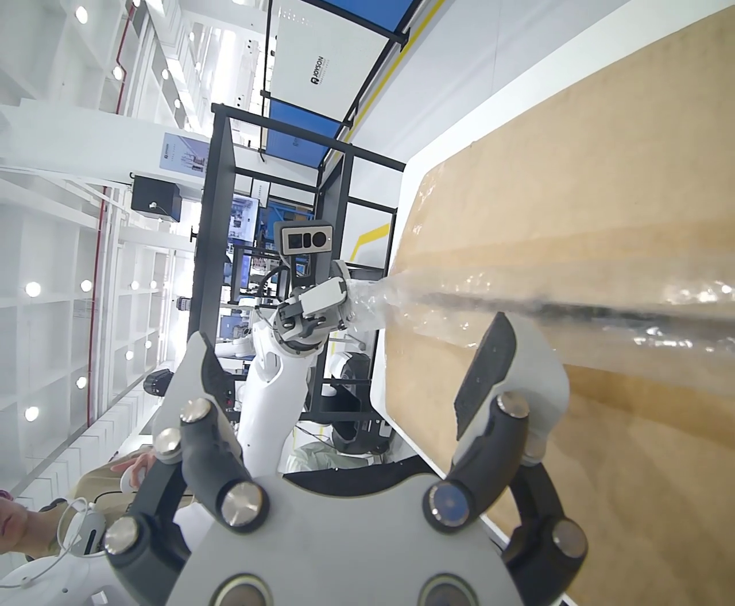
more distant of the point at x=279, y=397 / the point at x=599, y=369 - The point at x=279, y=397
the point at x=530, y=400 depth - 7.5 cm
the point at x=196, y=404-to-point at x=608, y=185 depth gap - 2.8 cm
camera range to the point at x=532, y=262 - 13.9 cm
